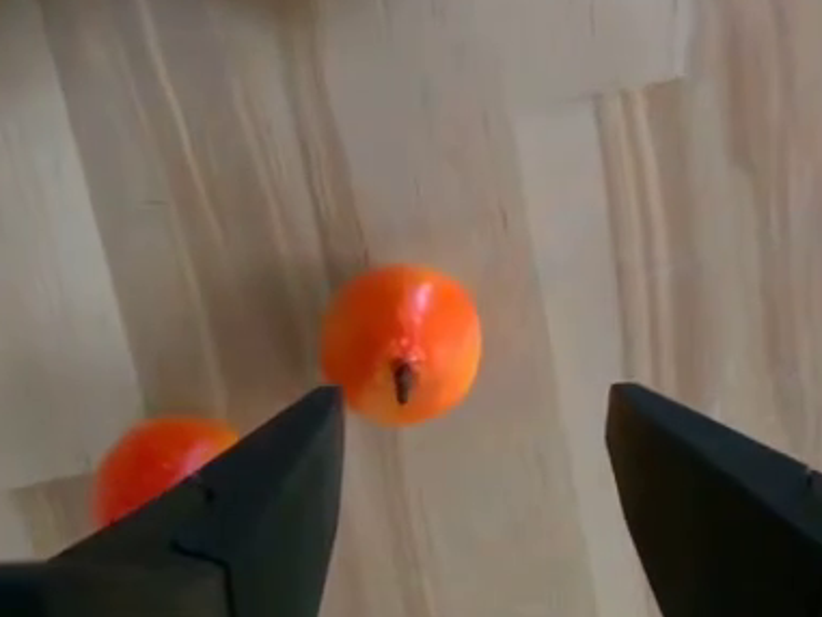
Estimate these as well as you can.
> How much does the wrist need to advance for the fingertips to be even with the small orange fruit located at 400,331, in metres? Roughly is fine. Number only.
0.03
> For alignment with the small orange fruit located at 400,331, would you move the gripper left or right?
left
